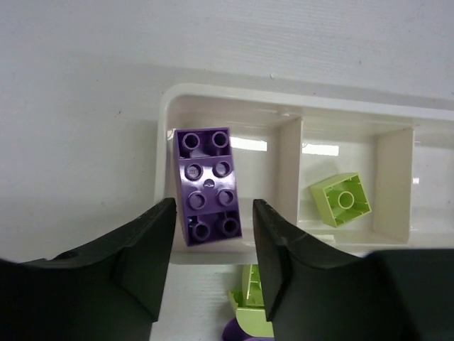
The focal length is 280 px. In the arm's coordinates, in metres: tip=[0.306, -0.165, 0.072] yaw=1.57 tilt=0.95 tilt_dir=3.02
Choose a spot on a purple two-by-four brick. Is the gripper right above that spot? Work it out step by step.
Purple two-by-four brick: at (207, 183)
Where the gripper would land: (217, 204)
Error right in the image ≈ -0.007 m
Error up in the image ≈ 0.011 m
Image right, in the arm's axes = (cos(yaw), sin(yaw)) = (cos(1.57), sin(1.57)) = (0.001, 1.000)
Image up, in the arm's axes = (-sin(yaw), cos(yaw)) = (-1.000, 0.001)
Move = error right × image right + error up × image up = -0.007 × (0.001, 1.000) + 0.011 × (-1.000, 0.001) = (-0.011, -0.007) m
New position = tip + move = (0.306, -0.165) + (-0.011, -0.007) = (0.295, -0.172) m
Distance to move = √((-0.011)² + (-0.007)²) = 0.013 m
Lined up (within 0.02 m)? 0.013 < 0.02, so yes
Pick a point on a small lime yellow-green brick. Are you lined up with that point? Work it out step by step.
Small lime yellow-green brick: at (340, 199)
Where the gripper would land: (217, 204)
Error right in the image ≈ 0.098 m
Error up in the image ≈ -0.001 m
Image right, in the arm's axes = (cos(yaw), sin(yaw)) = (cos(1.57), sin(1.57)) = (0.001, 1.000)
Image up, in the arm's axes = (-sin(yaw), cos(yaw)) = (-1.000, 0.001)
Move = error right × image right + error up × image up = 0.098 × (0.001, 1.000) + (-0.001) × (-1.000, 0.001) = (0.001, 0.098) m
New position = tip + move = (0.306, -0.165) + (0.001, 0.098) = (0.307, -0.067) m
Distance to move = √(0.001² + 0.098²) = 0.098 m
Lined up (within 0.02 m)? 0.098 ≥ 0.02, so no
